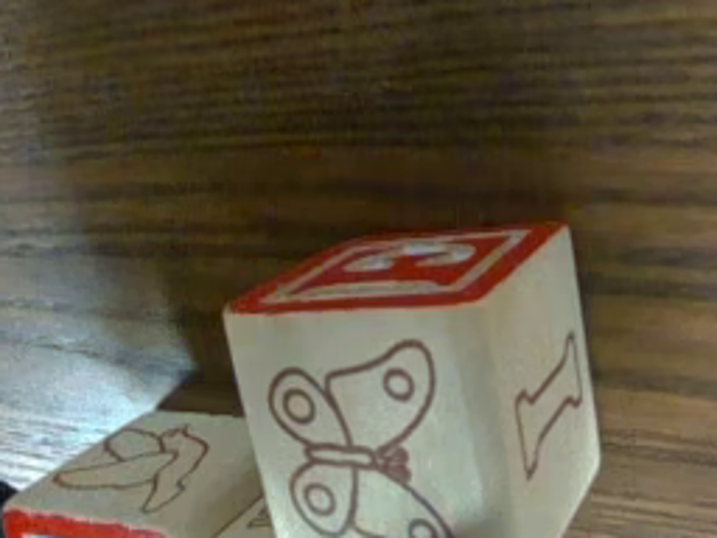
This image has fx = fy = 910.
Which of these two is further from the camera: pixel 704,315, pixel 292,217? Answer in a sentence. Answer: Of pixel 704,315 and pixel 292,217, the one farther from the camera is pixel 292,217.
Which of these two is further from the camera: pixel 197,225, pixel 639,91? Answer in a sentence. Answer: Of pixel 197,225 and pixel 639,91, the one farther from the camera is pixel 197,225.
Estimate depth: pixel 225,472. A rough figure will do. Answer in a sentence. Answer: Seen from the camera, pixel 225,472 lies at a depth of 12cm.
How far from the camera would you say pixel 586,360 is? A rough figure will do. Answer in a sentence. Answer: In camera coordinates, pixel 586,360 has a depth of 11cm.
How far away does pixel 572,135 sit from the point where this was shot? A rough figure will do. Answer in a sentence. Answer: The distance from the camera to pixel 572,135 is 10cm.
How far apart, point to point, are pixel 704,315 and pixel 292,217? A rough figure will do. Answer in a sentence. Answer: The real-world distance between pixel 704,315 and pixel 292,217 is approximately 5cm.
